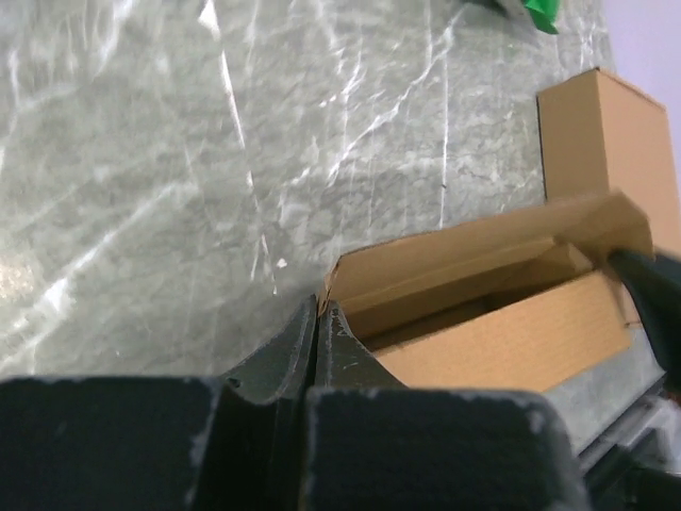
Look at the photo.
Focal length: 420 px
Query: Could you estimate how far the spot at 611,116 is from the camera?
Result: About 16.5in.
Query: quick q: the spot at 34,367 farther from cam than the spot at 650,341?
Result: No
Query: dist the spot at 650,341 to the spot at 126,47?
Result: I'd say 13.3in.
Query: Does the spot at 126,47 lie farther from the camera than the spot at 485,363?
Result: Yes
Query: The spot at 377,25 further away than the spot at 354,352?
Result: Yes
